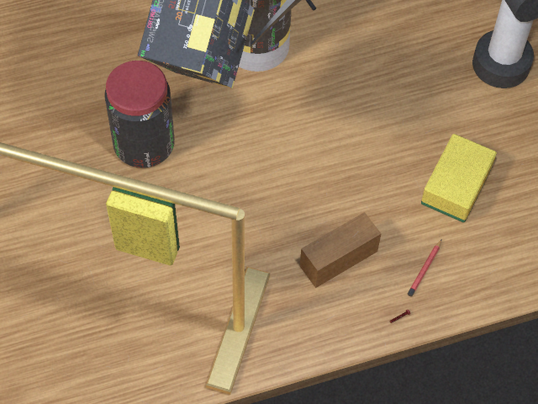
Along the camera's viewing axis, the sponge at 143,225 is 1.27 m out.
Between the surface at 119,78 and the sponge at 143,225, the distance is 0.29 m.
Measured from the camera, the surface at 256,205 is 1.58 m away.
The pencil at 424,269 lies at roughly 1.53 m from the camera.
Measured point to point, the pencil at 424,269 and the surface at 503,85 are 0.30 m apart.
